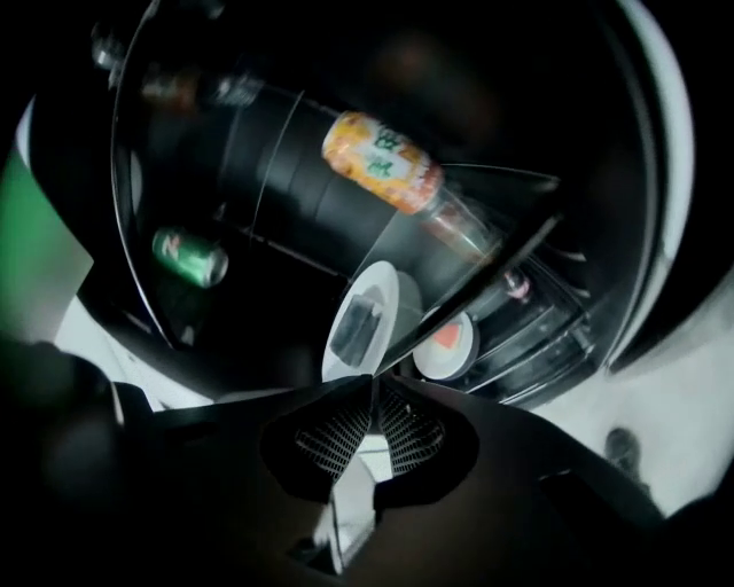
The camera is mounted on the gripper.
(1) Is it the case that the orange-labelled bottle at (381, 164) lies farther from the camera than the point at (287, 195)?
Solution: no
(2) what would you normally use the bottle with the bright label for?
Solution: holding a drink
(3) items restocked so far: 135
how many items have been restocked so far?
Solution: 135 items have been restocked so far.
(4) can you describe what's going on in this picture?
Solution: it's a blurry, tilted view into a dark space with drinks and white containers in it. there's a bottle with an orange and yellow label, a green can, and a couple of round white containers. dark gripper fingers with a mesh-like texture stick in from the bottom.
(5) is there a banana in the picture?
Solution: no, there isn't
